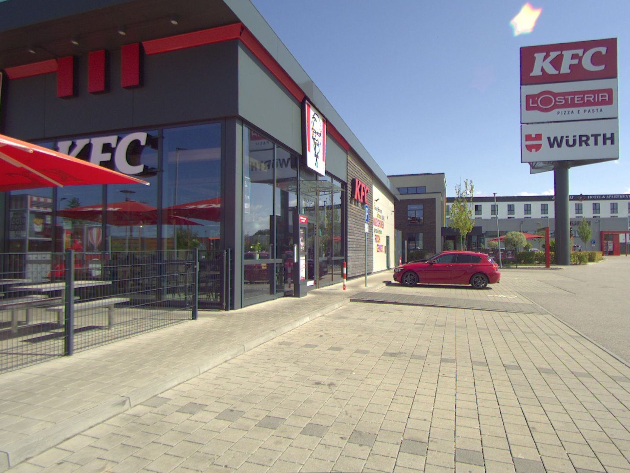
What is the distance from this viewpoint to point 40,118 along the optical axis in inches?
415

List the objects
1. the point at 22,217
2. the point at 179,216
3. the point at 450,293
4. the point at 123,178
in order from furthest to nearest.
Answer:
1. the point at 22,217
2. the point at 179,216
3. the point at 450,293
4. the point at 123,178

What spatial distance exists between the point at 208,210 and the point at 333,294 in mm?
6120

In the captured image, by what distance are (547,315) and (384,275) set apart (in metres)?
10.3

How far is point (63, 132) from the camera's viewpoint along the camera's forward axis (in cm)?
1024

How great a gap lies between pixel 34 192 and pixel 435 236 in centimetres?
3290

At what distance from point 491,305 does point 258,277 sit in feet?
36.3

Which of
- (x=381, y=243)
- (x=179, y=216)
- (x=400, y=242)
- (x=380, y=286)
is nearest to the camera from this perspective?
(x=380, y=286)

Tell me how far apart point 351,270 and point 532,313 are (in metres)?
9.54

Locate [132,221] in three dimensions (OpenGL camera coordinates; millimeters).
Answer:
(-7646, 588, -16785)

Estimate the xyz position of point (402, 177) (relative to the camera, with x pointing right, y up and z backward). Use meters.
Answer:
(10.07, 6.45, -44.10)

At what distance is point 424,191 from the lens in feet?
131

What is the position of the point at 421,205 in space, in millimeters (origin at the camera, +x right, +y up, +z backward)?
(11103, 3091, -39967)

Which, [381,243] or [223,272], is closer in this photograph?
[223,272]

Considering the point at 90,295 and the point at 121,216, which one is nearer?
the point at 90,295

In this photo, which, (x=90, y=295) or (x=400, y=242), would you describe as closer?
(x=90, y=295)

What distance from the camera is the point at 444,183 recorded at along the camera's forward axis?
48.2m

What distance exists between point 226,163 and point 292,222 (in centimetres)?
282

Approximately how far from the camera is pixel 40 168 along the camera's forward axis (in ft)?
23.1

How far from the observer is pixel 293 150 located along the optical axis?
1174 cm

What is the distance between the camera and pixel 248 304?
888 centimetres

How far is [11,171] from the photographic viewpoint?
7.28 m

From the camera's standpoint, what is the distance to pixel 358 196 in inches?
718
